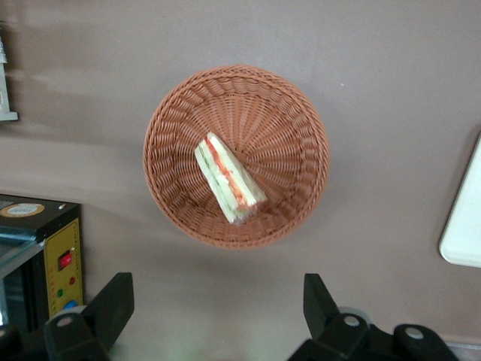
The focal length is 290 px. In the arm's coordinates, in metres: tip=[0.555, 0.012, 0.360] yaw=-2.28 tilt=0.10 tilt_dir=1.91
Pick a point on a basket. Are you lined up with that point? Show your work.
Basket: at (166, 113)
Spot straight below the gripper: (242, 174)
Gap right in the picture ≈ -0.117 m
Gap up in the picture ≈ 0.088 m
Picture right, in the arm's axes = (cos(yaw), sin(yaw)) = (cos(-2.28), sin(-2.28)) = (-0.651, -0.759)
Picture up, in the arm's axes = (-sin(yaw), cos(yaw)) = (0.759, -0.651)
Move = gap right * picture right + gap up * picture up = -0.117 * (-0.651, -0.759) + 0.088 * (0.759, -0.651) = (0.143, 0.032) m
Goal = tip + move = (0.555, 0.012) + (0.143, 0.032) = (0.698, 0.044) m
Distance to move = sqrt(0.143^2 + 0.032^2) = 0.147 m
Lined up (within 0.02 m)? 0.147 >= 0.02, so no
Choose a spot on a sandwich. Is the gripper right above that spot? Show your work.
Sandwich: at (229, 180)
Spot straight below the gripper: (242, 174)
Gap right in the picture ≈ -0.018 m
Gap up in the picture ≈ -0.008 m
Picture right, in the arm's axes = (cos(yaw), sin(yaw)) = (cos(-2.28), sin(-2.28)) = (-0.651, -0.759)
Picture up, in the arm's axes = (-sin(yaw), cos(yaw)) = (0.759, -0.651)
Move = gap right * picture right + gap up * picture up = -0.018 * (-0.651, -0.759) + (-0.008) * (0.759, -0.651) = (0.006, 0.019) m
Goal = tip + move = (0.555, 0.012) + (0.006, 0.019) = (0.561, 0.031) m
Distance to move = sqrt(0.006^2 + 0.019^2) = 0.01992 m
Lined up (within 0.02 m)? 0.01992 < 0.02, so yes
